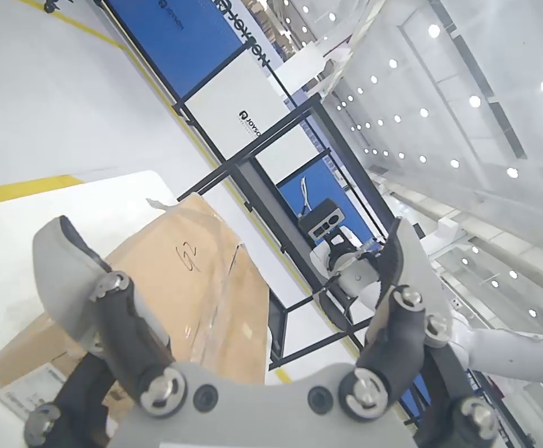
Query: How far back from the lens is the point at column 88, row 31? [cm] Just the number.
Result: 218
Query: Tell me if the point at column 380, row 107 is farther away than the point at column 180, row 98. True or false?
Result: true
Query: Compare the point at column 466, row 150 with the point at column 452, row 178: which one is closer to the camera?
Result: point at column 466, row 150
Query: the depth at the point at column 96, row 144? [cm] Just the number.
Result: 156
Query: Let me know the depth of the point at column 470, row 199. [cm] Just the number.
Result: 542
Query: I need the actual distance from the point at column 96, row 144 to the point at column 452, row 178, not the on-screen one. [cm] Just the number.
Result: 631
